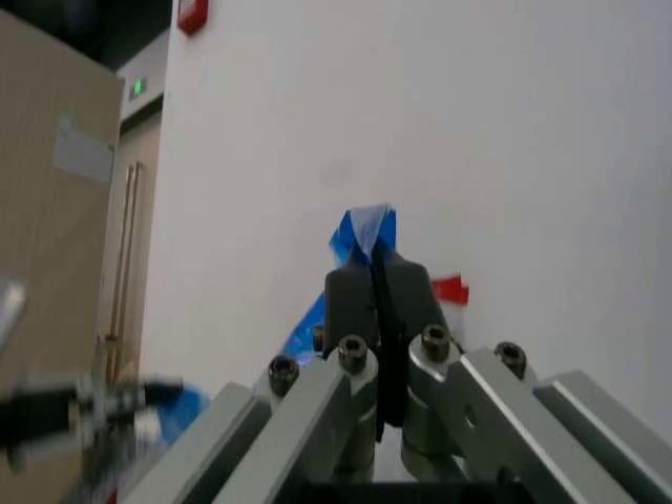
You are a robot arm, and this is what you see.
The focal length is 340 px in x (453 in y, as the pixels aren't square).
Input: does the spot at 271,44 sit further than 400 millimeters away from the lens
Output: Yes.
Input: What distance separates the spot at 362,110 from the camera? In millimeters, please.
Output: 643 millimeters.
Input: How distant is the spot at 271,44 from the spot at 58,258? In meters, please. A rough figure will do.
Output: 1.68 meters.
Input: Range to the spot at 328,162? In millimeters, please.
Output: 673 millimeters.
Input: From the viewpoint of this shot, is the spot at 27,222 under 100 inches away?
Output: Yes.
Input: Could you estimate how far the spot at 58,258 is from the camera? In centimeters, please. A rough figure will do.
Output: 180 centimeters.
